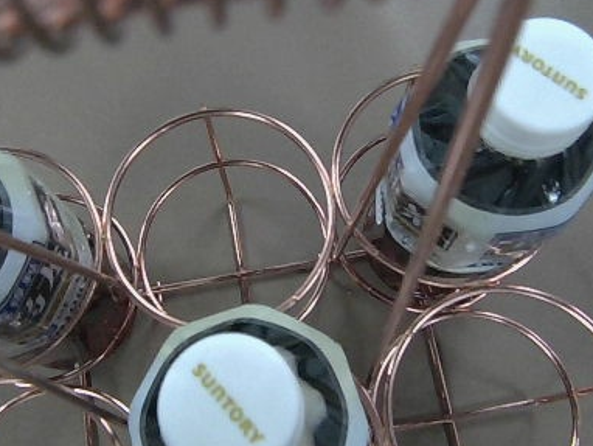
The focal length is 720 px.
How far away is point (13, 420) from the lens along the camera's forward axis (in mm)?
357

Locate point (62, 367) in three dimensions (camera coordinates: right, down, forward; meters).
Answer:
(-0.117, 0.072, 0.360)

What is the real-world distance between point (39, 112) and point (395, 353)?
0.24m

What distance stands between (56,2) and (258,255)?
1.030 ft

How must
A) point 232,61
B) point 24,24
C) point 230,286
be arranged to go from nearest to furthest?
point 24,24 < point 230,286 < point 232,61

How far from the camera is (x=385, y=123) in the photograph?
402 mm

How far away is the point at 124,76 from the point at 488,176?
0.850ft

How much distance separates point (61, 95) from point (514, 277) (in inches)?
10.57

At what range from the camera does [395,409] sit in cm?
35.9

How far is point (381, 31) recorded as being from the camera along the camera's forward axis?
41.9cm

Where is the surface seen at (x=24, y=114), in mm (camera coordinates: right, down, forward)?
(-154, -61, 405)

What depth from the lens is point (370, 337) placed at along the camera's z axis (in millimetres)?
369

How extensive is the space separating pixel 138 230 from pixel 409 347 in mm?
154

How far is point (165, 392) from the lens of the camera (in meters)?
0.16

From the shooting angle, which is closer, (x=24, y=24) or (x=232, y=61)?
(x=24, y=24)

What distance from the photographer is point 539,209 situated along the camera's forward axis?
218 millimetres

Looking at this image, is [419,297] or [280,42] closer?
[419,297]

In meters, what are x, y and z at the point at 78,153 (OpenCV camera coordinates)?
(-0.121, -0.039, 0.398)

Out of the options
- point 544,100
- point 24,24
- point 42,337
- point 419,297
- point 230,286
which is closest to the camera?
point 24,24

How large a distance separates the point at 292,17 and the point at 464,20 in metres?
0.28

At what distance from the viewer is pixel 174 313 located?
375 millimetres

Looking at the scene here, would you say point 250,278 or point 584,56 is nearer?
point 584,56

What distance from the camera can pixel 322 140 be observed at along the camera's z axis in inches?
15.74
